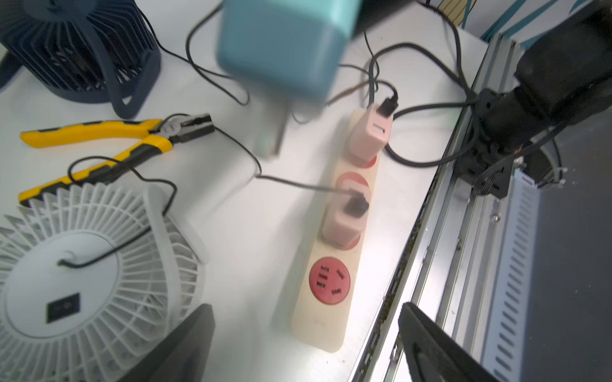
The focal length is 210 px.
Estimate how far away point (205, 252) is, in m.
0.207
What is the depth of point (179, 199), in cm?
22.3
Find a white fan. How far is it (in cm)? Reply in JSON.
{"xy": [83, 320], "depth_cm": 12.4}
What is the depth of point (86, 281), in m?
0.131
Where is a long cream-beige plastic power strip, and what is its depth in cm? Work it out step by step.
Pixel: (319, 321)
Opposite edges: (302, 282), (352, 293)
Span in the image = sqrt((352 - 302)**2 + (293 - 282)**2) = 51 px
Real span ~ 4.5 cm
Depth = focal length * real span / span in the image = 210 * 4.5 / 51 = 18.5 cm
